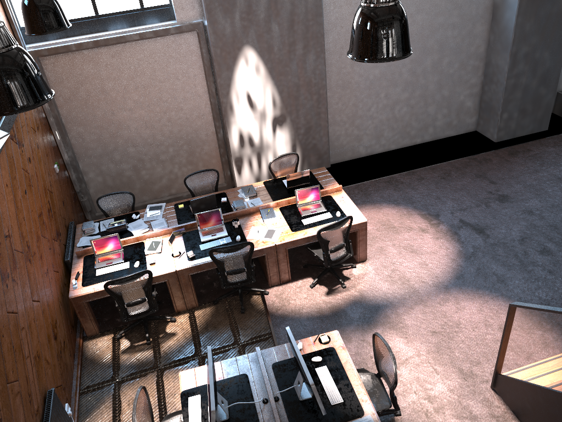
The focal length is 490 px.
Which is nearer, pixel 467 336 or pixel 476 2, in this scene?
pixel 467 336

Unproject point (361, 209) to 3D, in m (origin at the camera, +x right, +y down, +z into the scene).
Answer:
(1.40, -0.03, 8.45)

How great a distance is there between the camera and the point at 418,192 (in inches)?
343

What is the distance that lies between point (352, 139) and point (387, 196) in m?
1.65

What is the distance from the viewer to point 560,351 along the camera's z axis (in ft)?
13.7

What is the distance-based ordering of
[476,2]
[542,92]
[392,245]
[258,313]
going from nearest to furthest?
[258,313] → [392,245] → [476,2] → [542,92]

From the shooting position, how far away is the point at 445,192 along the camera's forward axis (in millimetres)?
8639

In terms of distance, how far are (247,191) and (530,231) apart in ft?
14.6

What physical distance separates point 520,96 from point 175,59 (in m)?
6.65

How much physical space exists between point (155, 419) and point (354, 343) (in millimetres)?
2499

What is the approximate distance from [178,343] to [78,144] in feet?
13.2

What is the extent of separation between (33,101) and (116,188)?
20.1 ft

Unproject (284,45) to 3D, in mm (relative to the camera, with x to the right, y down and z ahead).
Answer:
(50, -2723, 8035)

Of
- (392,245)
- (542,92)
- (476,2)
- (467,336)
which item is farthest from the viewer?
(542,92)

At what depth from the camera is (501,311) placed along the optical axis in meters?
6.24

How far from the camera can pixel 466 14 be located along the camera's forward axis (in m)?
9.03

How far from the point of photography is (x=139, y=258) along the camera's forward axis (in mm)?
6689

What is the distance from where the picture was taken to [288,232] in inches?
270

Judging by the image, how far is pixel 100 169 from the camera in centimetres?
859

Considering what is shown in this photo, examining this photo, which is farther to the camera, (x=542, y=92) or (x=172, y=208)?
(x=542, y=92)

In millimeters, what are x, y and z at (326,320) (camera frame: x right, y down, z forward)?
(604, 1436, 6416)

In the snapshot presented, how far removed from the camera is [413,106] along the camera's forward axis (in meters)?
9.75

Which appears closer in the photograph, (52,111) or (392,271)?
(392,271)
